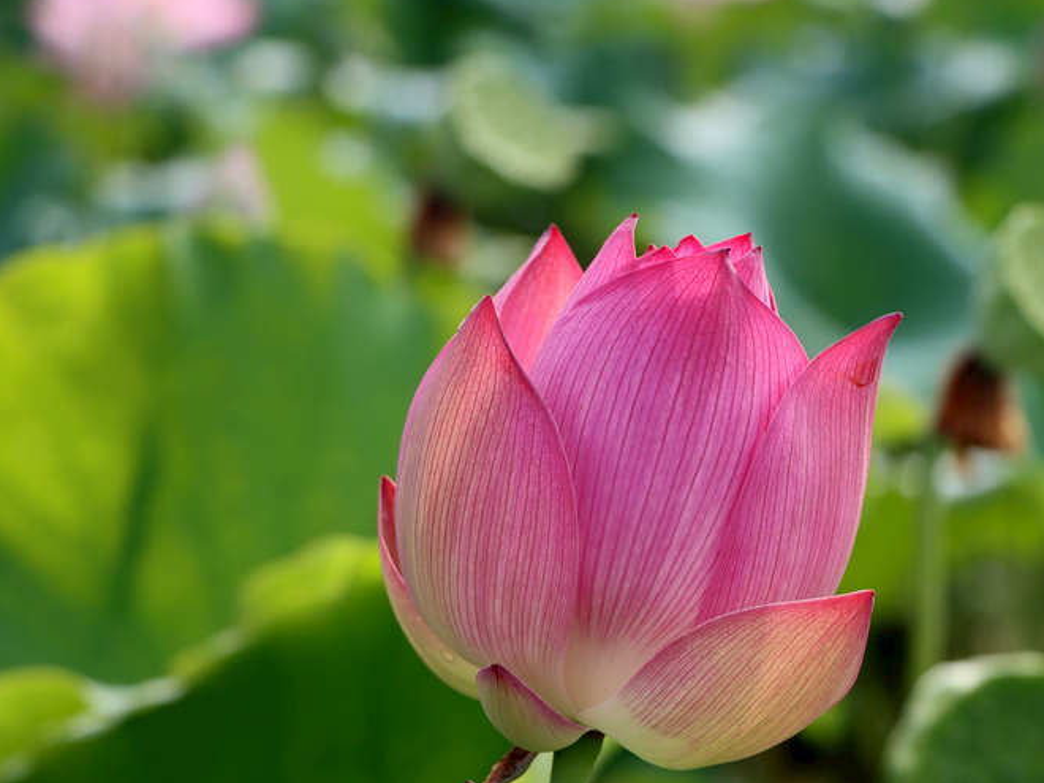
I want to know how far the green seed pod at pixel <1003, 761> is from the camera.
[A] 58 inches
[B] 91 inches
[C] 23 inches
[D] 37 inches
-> C
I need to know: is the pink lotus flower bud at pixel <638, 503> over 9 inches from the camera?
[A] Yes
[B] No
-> A
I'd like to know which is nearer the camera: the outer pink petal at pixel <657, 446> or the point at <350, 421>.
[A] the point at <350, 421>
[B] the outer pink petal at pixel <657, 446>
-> B
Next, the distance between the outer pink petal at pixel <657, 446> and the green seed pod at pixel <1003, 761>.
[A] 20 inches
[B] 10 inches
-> B
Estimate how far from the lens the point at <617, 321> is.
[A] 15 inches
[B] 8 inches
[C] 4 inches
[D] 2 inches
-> A
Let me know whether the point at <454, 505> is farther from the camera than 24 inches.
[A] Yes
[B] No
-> B
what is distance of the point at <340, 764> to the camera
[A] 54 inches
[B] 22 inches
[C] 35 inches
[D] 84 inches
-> B
